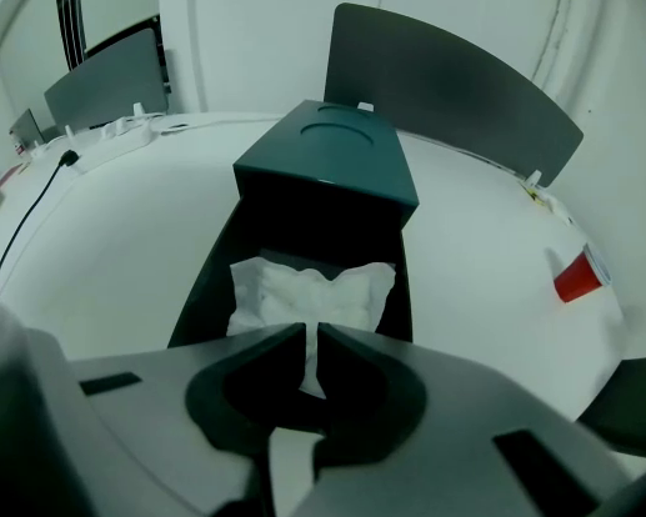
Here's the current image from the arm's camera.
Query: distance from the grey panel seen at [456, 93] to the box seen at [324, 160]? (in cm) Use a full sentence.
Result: The Euclidean distance from the grey panel seen at [456, 93] to the box seen at [324, 160] measures 42.3 centimeters.
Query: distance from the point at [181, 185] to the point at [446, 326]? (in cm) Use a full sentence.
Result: The Euclidean distance from the point at [181, 185] to the point at [446, 326] measures 36.3 centimeters.
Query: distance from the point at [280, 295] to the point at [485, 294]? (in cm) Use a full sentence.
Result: The Euclidean distance from the point at [280, 295] to the point at [485, 294] measures 22.7 centimeters.
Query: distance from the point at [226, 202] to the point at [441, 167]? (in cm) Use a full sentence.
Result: The Euclidean distance from the point at [226, 202] to the point at [441, 167] measures 40.0 centimeters.
